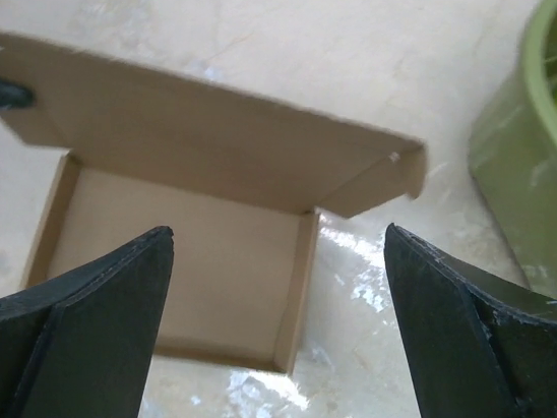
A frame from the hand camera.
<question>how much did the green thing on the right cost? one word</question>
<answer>Unknown</answer>
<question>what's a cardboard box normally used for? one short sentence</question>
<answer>It's used to store, pack or ship things.</answer>
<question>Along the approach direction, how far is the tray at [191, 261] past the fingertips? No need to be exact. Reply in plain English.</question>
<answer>The forward offset of the tray at [191, 261] from the gripper's fingertips along the tool axis is 86 mm.</answer>
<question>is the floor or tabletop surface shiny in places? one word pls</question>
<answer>Yes</answer>
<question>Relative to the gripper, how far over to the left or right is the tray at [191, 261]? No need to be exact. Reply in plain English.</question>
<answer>The left-right offset of the tray at [191, 261] with respect to the end effector is 74 mm left.</answer>
